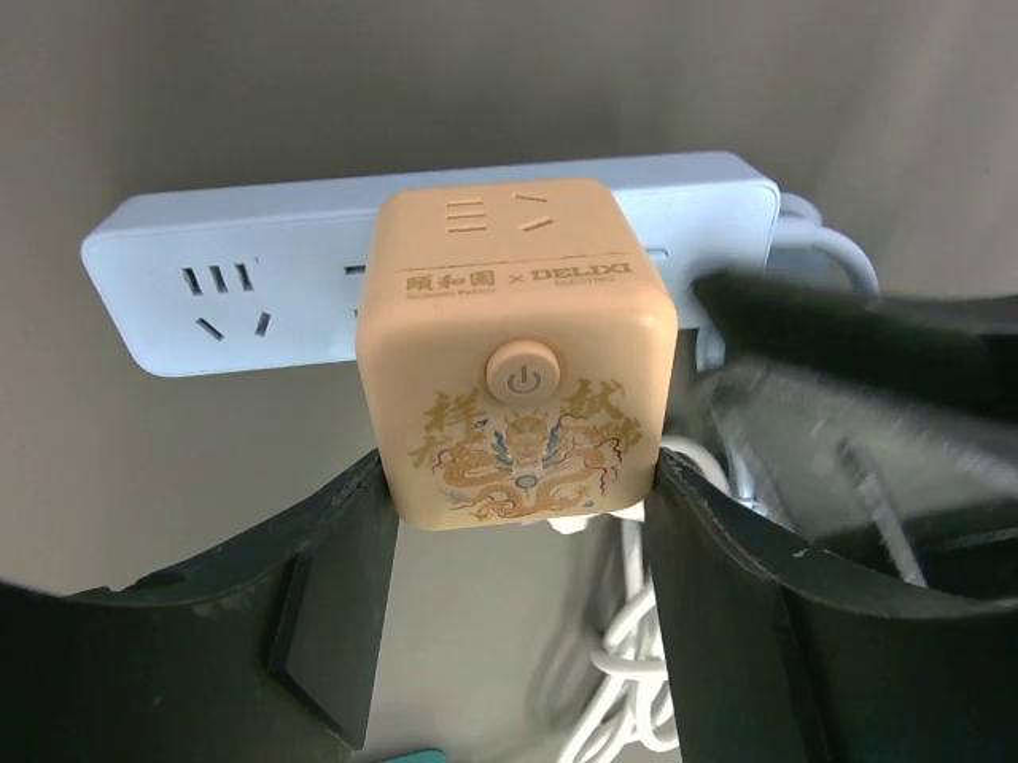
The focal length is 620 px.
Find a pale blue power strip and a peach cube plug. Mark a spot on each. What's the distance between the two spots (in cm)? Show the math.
Pale blue power strip: pixel (225, 286), depth ≈ 16.2 cm
Peach cube plug: pixel (517, 374), depth ≈ 11.1 cm
Difference in the image plane ≈ 8.0 cm
Depth difference = 16.2 - 11.1 = 5.1 cm
Straight-line distance = sqrt(difference in the image plane^2 + depth difference^2) = sqrt(8.0^2 + 5.1^2) = 9.5 cm
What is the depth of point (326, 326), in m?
0.17
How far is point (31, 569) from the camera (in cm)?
21.0
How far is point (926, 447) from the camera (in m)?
0.14
